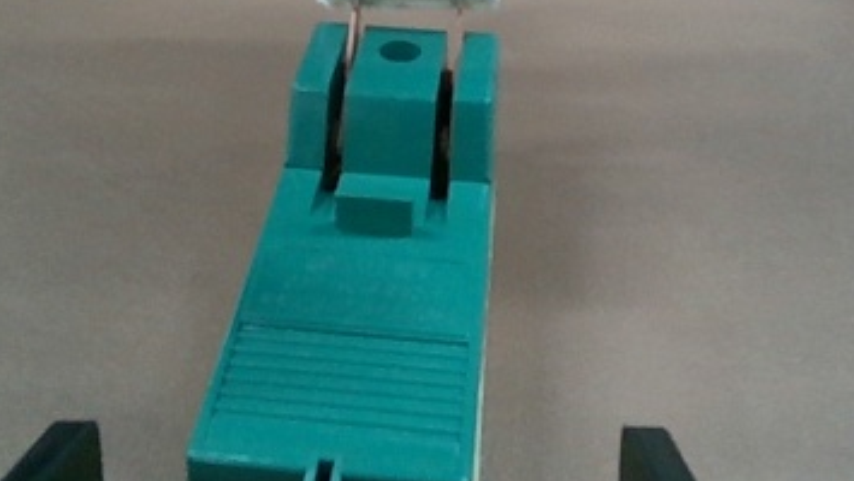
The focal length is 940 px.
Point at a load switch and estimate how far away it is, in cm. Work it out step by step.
Position in the image: (354, 359)
Edges: (241, 292), (488, 310)
Apparent size = √((488 - 241)² + (310 - 292)²) = 248 px
Actual size ≈ 4.3 cm
Depth = focal length × actual size / apparent size = 940 × 4.3 / 248 = 16.3 cm
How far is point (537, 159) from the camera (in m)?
0.246
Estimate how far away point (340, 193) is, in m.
0.177
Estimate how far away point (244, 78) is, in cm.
27.6
